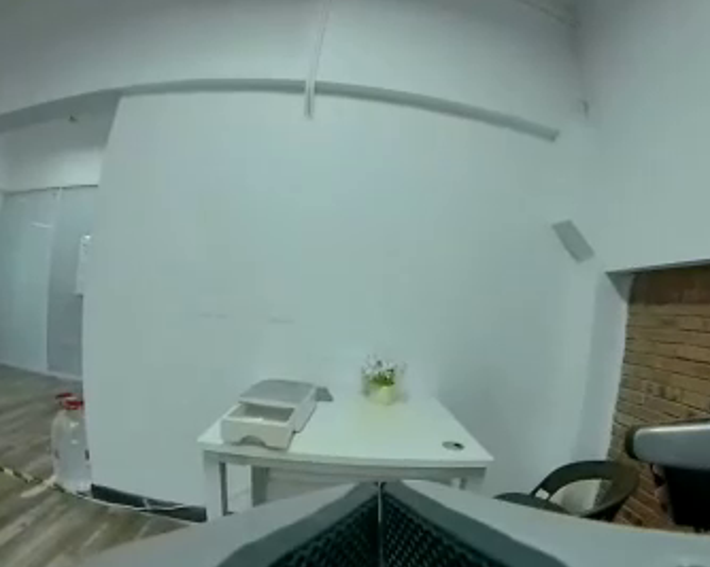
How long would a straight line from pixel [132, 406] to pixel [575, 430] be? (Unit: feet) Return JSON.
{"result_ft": 8}
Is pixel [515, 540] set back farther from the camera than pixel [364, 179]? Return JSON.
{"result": false}
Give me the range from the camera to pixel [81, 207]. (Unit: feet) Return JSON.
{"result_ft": 11}
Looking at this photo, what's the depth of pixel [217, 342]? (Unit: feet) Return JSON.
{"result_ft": 5}
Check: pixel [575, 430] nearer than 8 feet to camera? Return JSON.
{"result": true}
